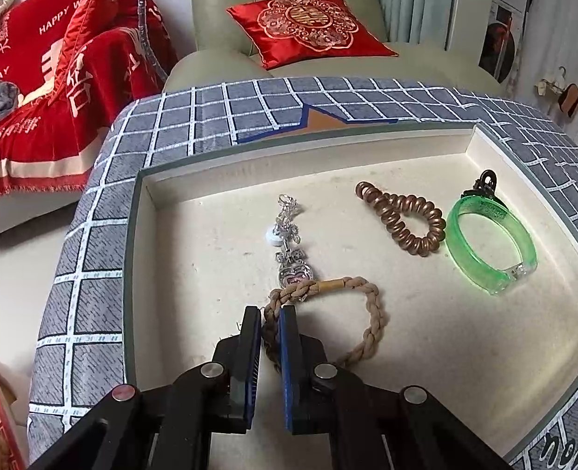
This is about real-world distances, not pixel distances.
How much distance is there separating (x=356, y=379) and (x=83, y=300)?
0.16 meters

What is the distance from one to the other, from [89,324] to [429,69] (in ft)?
3.06

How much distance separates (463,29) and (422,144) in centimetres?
121.1

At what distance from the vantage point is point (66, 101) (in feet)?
1.83

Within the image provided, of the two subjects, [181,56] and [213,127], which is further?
[181,56]

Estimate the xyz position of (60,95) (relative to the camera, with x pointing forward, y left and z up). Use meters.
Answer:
(0.580, 0.679, 0.430)

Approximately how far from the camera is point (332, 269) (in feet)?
0.51

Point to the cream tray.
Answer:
(439, 357)

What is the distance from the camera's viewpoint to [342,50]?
68.3 centimetres

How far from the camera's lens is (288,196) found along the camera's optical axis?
0.19 metres

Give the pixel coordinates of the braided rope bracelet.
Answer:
(343, 318)

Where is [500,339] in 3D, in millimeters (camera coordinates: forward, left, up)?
(124, -123, -59)

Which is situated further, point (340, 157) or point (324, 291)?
point (340, 157)

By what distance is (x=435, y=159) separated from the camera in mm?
228

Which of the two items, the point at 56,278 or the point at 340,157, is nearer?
the point at 56,278

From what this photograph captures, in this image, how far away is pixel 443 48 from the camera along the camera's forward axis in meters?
0.89

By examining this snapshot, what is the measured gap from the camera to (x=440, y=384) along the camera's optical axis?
0.369ft

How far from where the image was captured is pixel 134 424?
0.05m

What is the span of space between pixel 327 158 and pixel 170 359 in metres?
0.16
